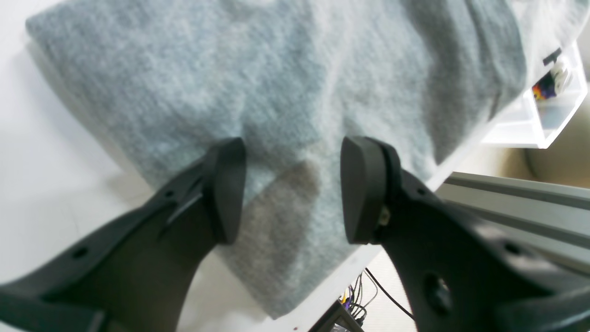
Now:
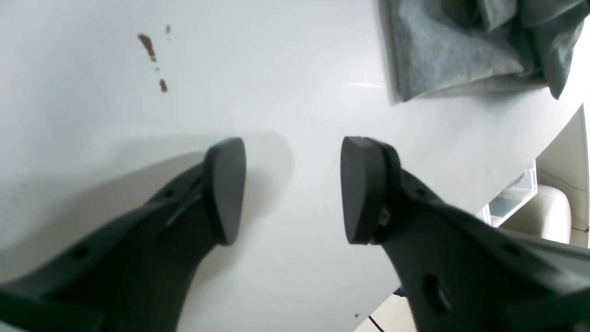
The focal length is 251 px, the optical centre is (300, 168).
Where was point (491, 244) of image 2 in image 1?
on the gripper
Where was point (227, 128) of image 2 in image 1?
[62, 191]
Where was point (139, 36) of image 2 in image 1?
out of view
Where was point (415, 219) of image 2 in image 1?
on the gripper
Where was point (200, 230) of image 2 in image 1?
on the gripper
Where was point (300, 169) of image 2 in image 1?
hidden
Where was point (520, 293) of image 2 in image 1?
on the gripper
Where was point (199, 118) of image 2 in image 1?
[24, 192]
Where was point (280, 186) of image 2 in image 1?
hidden
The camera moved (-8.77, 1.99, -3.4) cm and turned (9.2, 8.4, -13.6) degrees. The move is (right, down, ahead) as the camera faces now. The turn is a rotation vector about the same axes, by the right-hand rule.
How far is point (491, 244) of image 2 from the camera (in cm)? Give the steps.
Same point in image 1: it moves with the camera, so can't triangulate
Depth by eye ≈ 5.6 cm
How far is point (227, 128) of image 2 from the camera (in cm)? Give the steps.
Same point in image 1: (62, 191)
Lens distortion: small
With the camera's turn undone = (62, 191) rotated by (-9.2, -8.4, 13.6) degrees = (-26, 167)
Shift in x = -26 - 227 = -253 px
Pixels from centre = -26 - 300 = -326 px
Depth = (focal length · move right - pixels from centre · move ahead) / shift = (251 · (-8.77) - (-326) · (-3.4)) / (-253) = (-2201.27 - 1108.4) / (-253) = -3309.67 / (-253) = 13.1 cm
